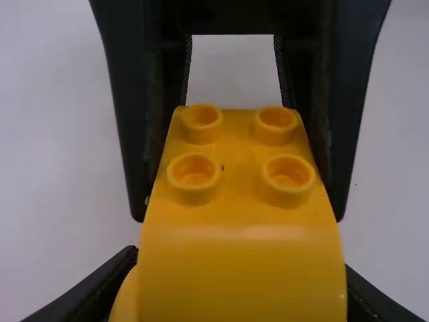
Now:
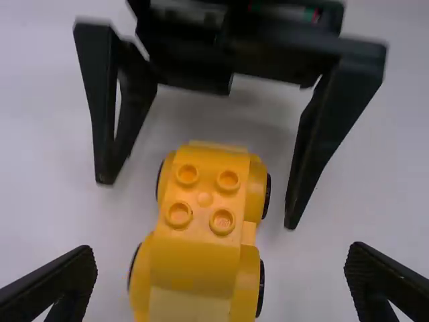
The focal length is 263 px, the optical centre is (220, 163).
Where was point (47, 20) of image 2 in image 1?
[14, 34]
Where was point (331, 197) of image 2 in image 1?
[375, 197]
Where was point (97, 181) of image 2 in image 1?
moved
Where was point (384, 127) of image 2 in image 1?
[416, 113]
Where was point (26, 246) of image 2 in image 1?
out of view
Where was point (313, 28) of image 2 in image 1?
out of view
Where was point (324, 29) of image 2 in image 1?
moved
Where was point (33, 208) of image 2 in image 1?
out of view
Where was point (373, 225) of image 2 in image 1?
out of view
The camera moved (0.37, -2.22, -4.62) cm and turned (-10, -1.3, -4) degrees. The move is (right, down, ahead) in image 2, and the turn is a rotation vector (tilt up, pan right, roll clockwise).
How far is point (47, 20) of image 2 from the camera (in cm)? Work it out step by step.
In image 1: (14, 34)
Lens distortion: small
Corrected for the turn = (14, 34) rotated by (10, 1.3, 4) degrees = (13, -42)
Parallax in y = -42 − 20 = -62 px
Pixels from centre = -42 − 163 = -205 px
Depth = (focal length × move down − pixels from centre × move ahead) / parallax = (263 × (-2.22) − (-205) × (-4.62)) / (-62) = (-583.86 − 947.1) / (-62) = -1530.96 / (-62) = 24.7 cm
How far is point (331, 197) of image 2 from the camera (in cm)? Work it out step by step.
In image 1: (375, 197)
Lens distortion: small
Corrected for the turn = (375, 197) rotated by (10, 1.3, 4) degrees = (380, 162)
Parallax in x = 380 − 331 = 49 px
Pixels from centre = 380 − 220 = 160 px
Depth = (focal length × move right − pixels from centre × move ahead) / parallax = (263 × 0.37 − 160 × (-4.62)) / 49 = (97.31 − (-739.2)) / 49 = 836.51 / 49 = 17.1 cm
